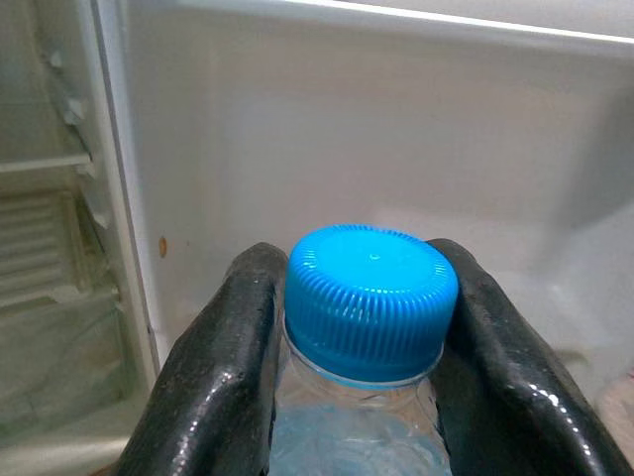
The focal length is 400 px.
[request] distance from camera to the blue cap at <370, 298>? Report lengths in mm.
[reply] I'd say 62 millimetres.
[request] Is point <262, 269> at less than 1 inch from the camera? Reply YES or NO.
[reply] NO
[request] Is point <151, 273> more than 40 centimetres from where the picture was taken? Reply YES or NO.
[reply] NO
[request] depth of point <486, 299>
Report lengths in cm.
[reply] 6.8 centimetres from the camera.
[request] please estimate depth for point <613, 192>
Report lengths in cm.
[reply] I'd say 29.3 centimetres.
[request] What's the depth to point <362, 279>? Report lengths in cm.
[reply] About 6.6 centimetres from the camera.
